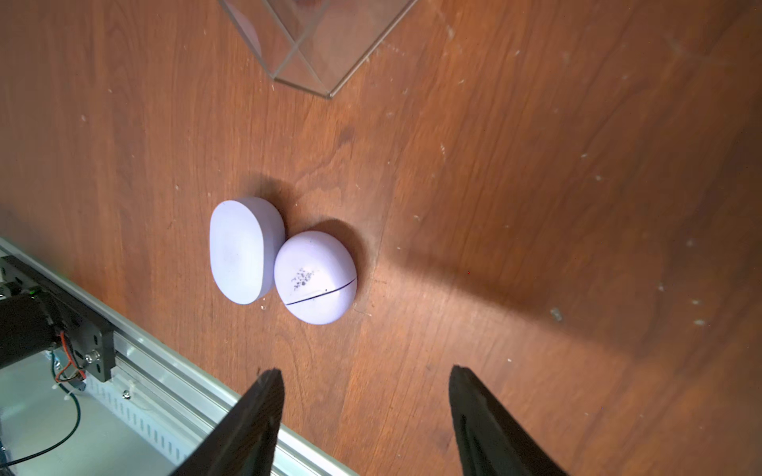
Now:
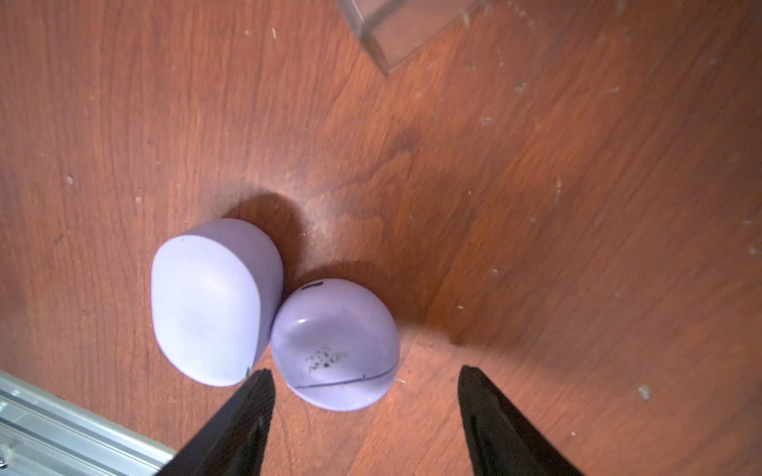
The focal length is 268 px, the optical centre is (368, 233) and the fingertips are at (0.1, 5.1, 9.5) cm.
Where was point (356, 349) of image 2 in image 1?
[322, 272]
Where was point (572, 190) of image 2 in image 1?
[452, 151]
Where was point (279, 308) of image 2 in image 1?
[279, 250]
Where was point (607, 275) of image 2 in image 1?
[494, 210]
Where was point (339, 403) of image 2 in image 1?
[316, 318]
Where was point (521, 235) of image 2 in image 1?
[427, 188]
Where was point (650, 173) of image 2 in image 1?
[501, 131]
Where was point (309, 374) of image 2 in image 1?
[294, 291]
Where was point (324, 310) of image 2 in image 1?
[303, 249]
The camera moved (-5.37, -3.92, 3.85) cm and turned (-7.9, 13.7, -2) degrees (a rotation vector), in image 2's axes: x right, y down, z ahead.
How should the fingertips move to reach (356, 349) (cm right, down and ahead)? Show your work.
In image 1: (322, 272)
Lens distortion: small
With the camera's turn undone = (322, 272) rotated by (7.9, -13.7, 2) degrees = (252, 233)
Disparity in y = 233 - 349 = -116 px
Pixels from centre = 233 - 233 = 0 px
Depth = (focal length × move down - pixels from centre × move ahead) / disparity = (268 × (-3.92) - 0 × 3.85) / (-116) = (-1050.56 - 0) / (-116) = -1050.56 / (-116) = 9.1 cm
Right of the camera ≈ -0.4 cm
Down from the camera ≈ 3.7 cm
From the fingertips = (right, down, depth) - fingertips = (-0.4, 3.7, 9.1) - (0.1, 5.1, 9.5) = (-0.5, -1.4, -0.4) cm
If I closed now, would that point be between the fingertips? maybe
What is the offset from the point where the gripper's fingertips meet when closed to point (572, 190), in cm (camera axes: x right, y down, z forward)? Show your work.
In image 1: (452, 151)
Lens distortion: small
With the camera's turn undone = (452, 151) rotated by (7.9, -13.7, 2) degrees = (391, 115)
Disparity in x = 391 - 572 = -181 px
Pixels from centre = 391 - 368 = 23 px
Depth = (focal length × move right - pixels from centre × move ahead) / disparity = (268 × (-5.37) - 23 × 3.85) / (-181) = (-1439.16 - 88.55) / (-181) = -1527.71 / (-181) = 8.4 cm
Right of the camera = (x - centre x) × depth / focal length = (572 - 368) × 8.4 / 268 = 6.4 cm
Down from the camera = (y - centre y) × depth / focal length = (190 - 233) × 8.4 / 268 = -1.3 cm
From the fingertips = (right, down, depth) - fingertips = (6.4, -1.3, 8.4) - (0.1, 5.1, 9.5) = (6.3, -6.4, -1.1) cm
If I closed now, would that point be between the fingertips? no
